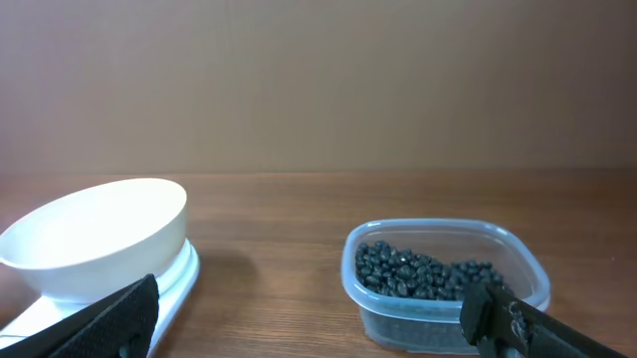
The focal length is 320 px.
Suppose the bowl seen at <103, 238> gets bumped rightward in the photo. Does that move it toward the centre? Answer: Yes.
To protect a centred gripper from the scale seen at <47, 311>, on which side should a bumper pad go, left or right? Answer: Left.
